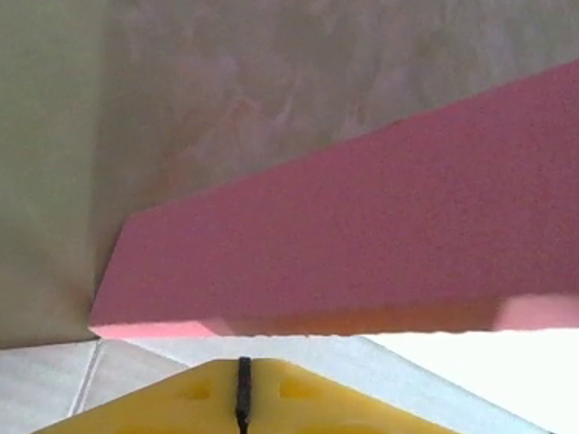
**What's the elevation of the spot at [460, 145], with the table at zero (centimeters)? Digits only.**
9.1

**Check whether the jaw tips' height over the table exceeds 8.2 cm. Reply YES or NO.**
NO

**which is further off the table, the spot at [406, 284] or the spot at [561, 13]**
spot at [406, 284]

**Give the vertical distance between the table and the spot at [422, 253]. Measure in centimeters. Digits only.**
8.9

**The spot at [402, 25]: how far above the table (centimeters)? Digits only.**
0.0

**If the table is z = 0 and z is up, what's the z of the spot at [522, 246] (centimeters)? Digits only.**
10.2

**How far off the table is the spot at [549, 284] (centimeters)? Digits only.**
10.5

